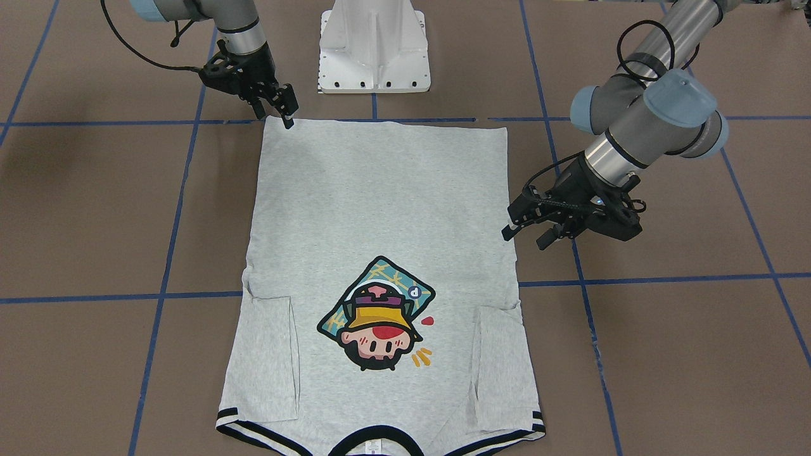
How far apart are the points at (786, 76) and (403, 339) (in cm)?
119.4
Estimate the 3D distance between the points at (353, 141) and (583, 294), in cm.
57.1
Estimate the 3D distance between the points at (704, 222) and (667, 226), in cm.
8.0
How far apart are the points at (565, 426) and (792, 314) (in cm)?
51.8
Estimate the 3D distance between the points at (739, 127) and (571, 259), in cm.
58.2
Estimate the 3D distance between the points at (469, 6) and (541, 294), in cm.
80.1
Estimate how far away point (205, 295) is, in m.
0.813
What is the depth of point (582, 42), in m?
1.131
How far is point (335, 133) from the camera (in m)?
0.973
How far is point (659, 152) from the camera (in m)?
0.562
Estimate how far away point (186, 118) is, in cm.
97.5
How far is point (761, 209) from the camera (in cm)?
95.1
